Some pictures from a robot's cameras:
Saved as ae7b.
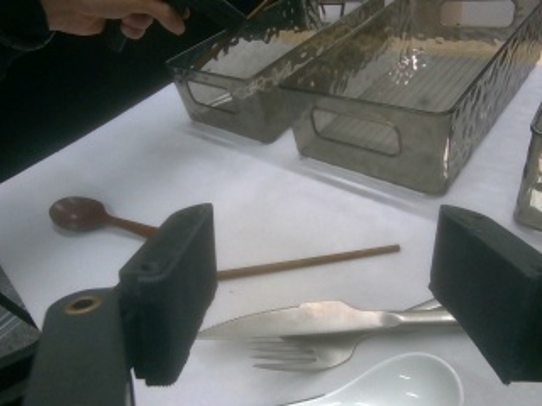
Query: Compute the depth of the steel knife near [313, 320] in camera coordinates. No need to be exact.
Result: 22 centimetres.
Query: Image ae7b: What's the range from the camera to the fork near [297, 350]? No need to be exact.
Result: 22 centimetres.
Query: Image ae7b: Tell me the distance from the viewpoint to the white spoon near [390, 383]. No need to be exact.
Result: 19 centimetres.
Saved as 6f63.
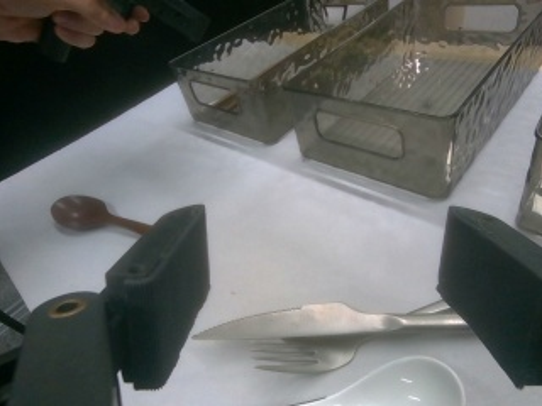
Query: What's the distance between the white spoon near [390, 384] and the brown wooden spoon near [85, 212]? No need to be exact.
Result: 31 centimetres.
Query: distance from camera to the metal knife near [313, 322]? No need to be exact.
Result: 22 centimetres.
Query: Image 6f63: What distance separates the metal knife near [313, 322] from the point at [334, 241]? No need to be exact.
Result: 8 centimetres.
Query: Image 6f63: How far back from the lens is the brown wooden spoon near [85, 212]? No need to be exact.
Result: 36 centimetres.
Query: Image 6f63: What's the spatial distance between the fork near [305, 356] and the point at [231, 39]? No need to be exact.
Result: 42 centimetres.
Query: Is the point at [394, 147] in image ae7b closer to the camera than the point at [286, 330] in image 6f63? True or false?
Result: False.
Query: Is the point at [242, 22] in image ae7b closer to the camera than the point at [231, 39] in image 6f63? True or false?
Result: True.
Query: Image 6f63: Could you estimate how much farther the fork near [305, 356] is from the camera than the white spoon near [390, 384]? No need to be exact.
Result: 3 centimetres.
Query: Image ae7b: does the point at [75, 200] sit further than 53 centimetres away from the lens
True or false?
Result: False.
